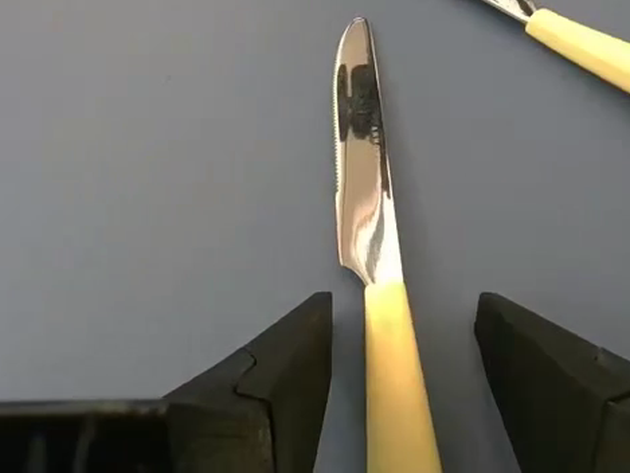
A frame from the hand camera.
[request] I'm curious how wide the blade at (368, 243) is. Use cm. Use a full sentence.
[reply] Edge to edge, the blade at (368, 243) spans 1.3 cm.
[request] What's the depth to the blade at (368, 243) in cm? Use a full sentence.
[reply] In camera coordinates, the blade at (368, 243) has a depth of 10.5 cm.
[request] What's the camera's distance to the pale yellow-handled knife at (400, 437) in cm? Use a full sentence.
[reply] The depth of the pale yellow-handled knife at (400, 437) is 8.3 cm.
